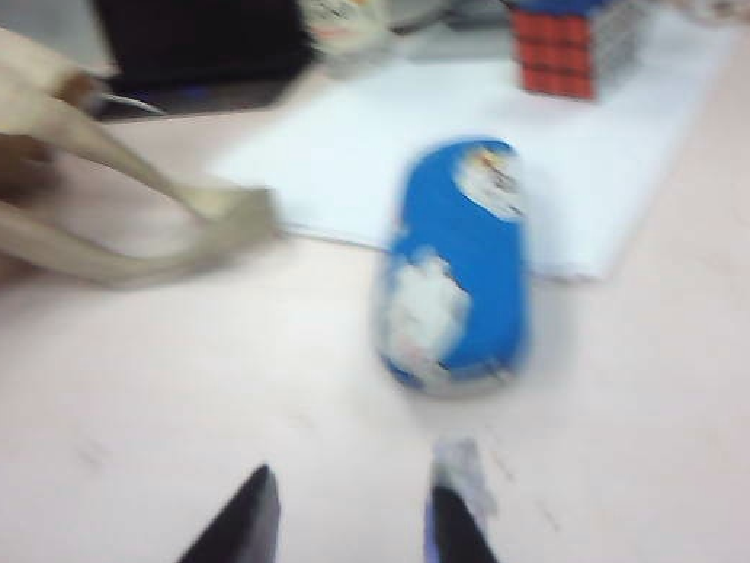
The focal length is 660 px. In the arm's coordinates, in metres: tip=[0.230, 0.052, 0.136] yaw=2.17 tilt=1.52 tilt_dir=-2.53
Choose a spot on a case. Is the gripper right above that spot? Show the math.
Case: pixel (455, 262)
Where the gripper would land: below the image
Gap right in the image ≈ 0.001 m
Gap up in the image ≈ 0.156 m
Image right, in the arm's axes = (cos(yaw), sin(yaw)) = (cos(2.17), sin(2.17)) = (-0.564, 0.826)
Image up, in the arm's axes = (-sin(yaw), cos(yaw)) = (-0.826, -0.564)
Move = gap right * image right + gap up * image up = 0.001 * (-0.564, 0.826) + 0.156 * (-0.826, -0.564) = (-0.129, -0.087) m
Target = tip + move = (0.230, 0.052) + (-0.129, -0.087) = (0.101, -0.035) m
Length of the move = sqrt((-0.129)^2 + (-0.087)^2) = 0.156 m
Lined up (within 0.02 m)? 0.156 >= 0.02, so no
